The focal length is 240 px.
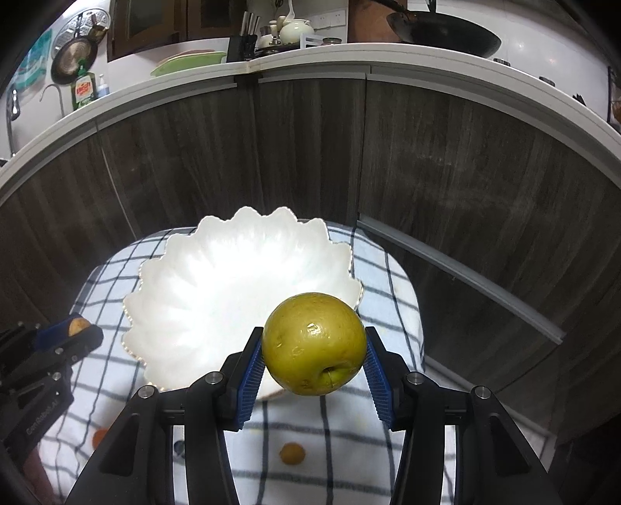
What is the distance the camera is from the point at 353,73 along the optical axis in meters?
0.34

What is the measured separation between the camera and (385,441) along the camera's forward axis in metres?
0.17

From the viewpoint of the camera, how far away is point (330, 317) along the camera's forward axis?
3.50 inches

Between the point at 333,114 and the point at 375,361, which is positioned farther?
the point at 333,114

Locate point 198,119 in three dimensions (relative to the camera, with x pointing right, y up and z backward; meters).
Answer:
(-0.303, 0.390, -0.487)

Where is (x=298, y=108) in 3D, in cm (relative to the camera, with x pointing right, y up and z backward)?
(-3.7, 38.1, -48.3)

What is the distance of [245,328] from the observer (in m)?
0.27

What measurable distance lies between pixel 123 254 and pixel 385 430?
0.54m

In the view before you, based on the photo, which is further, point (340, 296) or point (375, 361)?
point (340, 296)

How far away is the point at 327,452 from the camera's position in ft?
0.56

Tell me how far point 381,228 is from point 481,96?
1.187 feet

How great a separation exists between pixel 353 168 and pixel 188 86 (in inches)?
18.56

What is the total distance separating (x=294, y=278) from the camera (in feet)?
1.07

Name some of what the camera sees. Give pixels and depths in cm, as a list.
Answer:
- green apple (314, 342): 8.3 cm

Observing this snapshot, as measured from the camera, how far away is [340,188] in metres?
0.55

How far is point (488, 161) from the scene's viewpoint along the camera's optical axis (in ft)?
0.92

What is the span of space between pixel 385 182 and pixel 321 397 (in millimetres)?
409

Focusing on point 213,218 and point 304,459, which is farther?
point 213,218
